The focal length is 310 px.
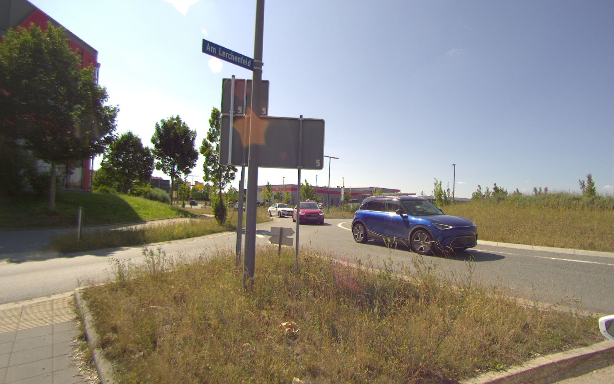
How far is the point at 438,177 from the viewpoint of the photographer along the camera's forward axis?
185 feet

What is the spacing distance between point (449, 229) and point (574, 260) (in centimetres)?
288

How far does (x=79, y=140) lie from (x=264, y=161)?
41.8ft

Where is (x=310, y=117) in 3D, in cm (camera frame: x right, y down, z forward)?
(3, -135, 577)

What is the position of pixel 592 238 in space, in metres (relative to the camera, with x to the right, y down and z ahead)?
(9.19, 1.39, 10.22)

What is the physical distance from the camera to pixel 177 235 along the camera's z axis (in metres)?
12.0

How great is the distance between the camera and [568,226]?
12013 mm

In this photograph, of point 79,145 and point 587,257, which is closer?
point 587,257

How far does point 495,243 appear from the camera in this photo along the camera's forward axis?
1056 cm

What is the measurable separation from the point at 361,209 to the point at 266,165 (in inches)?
240

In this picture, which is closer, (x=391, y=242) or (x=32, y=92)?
(x=391, y=242)

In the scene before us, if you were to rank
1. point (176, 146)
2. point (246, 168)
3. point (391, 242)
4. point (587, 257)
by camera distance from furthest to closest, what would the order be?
point (176, 146) > point (391, 242) > point (587, 257) > point (246, 168)

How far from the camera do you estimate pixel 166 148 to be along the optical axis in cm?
2612

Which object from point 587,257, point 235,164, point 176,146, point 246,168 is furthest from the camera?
point 176,146

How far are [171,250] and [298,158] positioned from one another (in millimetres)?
5202

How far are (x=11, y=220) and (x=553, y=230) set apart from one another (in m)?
21.0

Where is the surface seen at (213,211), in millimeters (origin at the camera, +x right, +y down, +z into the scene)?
(-5173, 904, 17024)

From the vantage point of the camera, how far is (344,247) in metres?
9.39

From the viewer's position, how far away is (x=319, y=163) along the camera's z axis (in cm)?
570

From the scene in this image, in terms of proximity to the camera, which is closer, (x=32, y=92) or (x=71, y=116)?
(x=32, y=92)

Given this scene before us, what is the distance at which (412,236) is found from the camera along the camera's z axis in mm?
8966

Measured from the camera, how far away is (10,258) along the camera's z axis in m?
7.34

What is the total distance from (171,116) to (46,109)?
1618 cm
